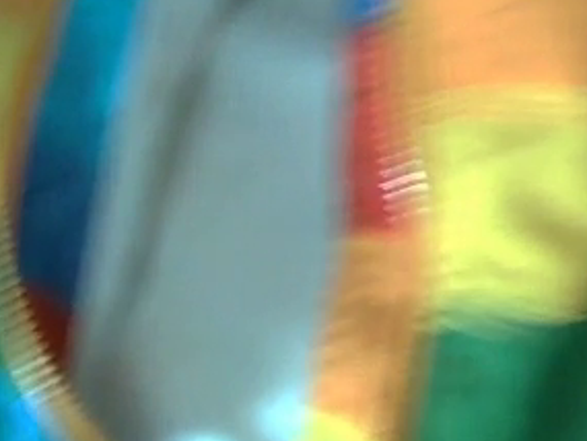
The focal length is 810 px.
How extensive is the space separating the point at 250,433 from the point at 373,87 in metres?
0.115

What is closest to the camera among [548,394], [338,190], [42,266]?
[548,394]

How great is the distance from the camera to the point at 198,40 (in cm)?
24.8

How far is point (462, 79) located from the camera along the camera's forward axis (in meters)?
0.191

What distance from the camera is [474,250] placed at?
20.4 cm

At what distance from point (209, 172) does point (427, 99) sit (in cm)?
8.6

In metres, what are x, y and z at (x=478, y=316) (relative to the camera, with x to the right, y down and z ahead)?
(0.048, 0.025, 0.206)

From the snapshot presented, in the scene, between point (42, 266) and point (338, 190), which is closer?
point (338, 190)

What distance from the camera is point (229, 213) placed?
0.259 metres

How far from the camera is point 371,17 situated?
0.220m

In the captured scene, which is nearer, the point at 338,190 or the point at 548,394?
the point at 548,394

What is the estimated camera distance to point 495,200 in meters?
0.196

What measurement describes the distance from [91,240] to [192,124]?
4.8cm

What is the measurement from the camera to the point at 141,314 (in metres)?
0.278

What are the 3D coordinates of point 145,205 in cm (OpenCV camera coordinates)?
(-4.5, -0.4, 26.5)

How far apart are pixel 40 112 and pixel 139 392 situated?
94 mm

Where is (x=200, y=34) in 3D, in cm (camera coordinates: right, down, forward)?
(-2.6, -5.4, 24.7)

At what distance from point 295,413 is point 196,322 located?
0.044m

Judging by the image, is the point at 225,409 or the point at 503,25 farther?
the point at 225,409

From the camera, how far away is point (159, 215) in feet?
0.884

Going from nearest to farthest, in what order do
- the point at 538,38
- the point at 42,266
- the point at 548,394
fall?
the point at 538,38 < the point at 548,394 < the point at 42,266

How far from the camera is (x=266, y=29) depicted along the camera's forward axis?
0.808ft

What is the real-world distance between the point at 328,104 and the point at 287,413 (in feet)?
0.310
